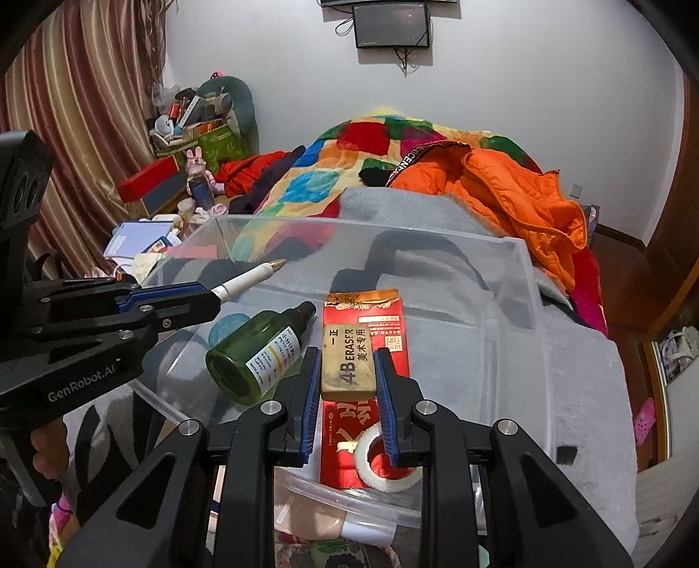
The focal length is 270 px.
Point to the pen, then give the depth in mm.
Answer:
(248, 275), 172 mm

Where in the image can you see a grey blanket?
(581, 393)

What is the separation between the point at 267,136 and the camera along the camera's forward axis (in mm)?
1634

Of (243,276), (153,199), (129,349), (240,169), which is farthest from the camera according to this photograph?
(240,169)

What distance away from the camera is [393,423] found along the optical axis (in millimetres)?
73

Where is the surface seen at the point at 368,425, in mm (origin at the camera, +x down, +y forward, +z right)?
(79, 143, 14)

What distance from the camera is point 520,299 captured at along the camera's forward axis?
13.0 centimetres

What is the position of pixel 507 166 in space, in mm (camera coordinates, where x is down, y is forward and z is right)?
(-208, 361, 277)

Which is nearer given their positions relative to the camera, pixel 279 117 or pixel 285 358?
pixel 285 358

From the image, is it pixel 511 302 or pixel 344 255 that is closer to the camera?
pixel 511 302

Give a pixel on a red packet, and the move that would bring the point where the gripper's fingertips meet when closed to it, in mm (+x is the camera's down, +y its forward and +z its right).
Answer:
[365,315], offset (-20, 50, 13)

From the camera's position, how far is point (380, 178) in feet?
1.88

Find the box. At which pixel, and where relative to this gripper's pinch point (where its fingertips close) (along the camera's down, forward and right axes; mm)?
[519, 279], offset (-42, 6, 102)

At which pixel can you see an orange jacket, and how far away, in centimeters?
(524, 196), 33.5 centimeters

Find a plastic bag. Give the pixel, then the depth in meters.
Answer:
(339, 460), 0.132 meters

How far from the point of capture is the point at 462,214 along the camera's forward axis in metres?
0.35

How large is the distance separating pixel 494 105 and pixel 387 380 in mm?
1689

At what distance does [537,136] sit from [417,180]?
1.43 meters

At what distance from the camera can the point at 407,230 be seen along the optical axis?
6.71 inches

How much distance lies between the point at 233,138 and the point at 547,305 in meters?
1.85

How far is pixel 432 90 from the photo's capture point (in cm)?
115.7

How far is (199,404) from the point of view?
0.17 meters

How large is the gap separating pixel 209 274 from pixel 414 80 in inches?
61.81
